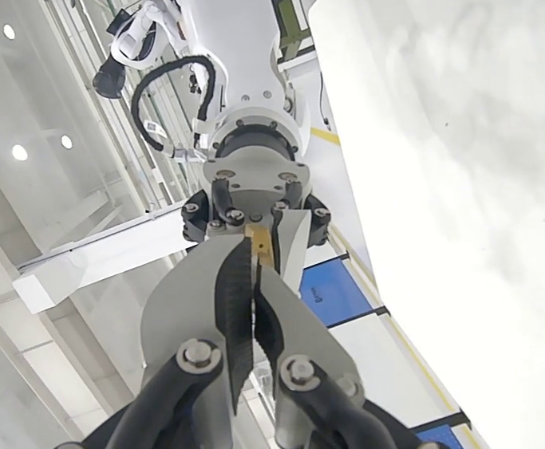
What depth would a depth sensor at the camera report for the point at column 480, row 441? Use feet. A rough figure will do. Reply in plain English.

7 ft.

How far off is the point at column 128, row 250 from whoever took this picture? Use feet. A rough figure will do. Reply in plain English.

13 ft from the camera.

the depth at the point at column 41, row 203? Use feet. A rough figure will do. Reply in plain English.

Close to 14 ft.

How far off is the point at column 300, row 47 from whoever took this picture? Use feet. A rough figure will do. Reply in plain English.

Approximately 6 ft.

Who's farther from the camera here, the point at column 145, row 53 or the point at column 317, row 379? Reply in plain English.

The point at column 145, row 53 is further.

